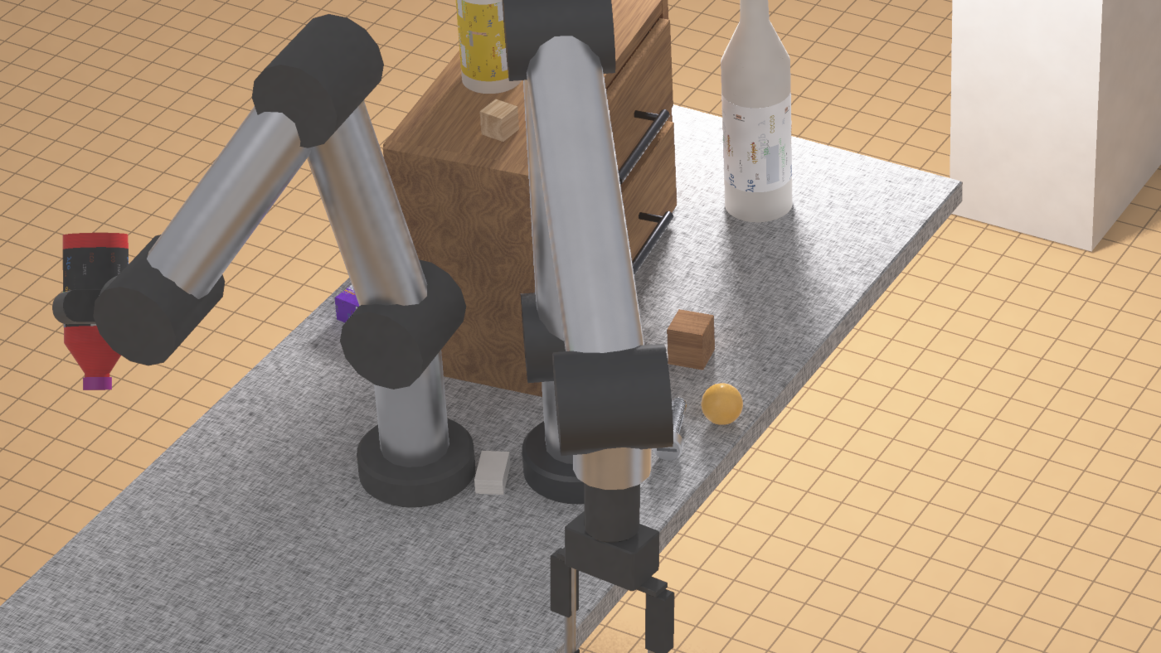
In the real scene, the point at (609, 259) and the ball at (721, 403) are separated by 0.61 m, point to point.
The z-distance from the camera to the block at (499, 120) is 3.65 m.
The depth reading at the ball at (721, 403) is 3.68 m.
